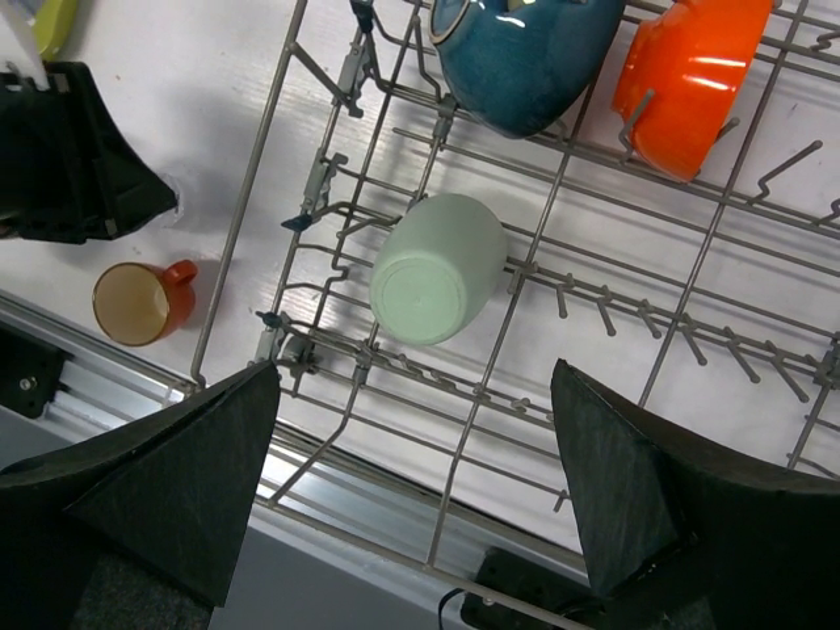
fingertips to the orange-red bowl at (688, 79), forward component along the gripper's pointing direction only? Approx. 7.1 inches.
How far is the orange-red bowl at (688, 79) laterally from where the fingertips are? Right 5.4 inches.
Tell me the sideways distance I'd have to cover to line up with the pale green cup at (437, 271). Right 0.3 inches.
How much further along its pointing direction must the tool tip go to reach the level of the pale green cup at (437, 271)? Approx. 3.9 inches.
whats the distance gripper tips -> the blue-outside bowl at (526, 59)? Approx. 7.6 inches.
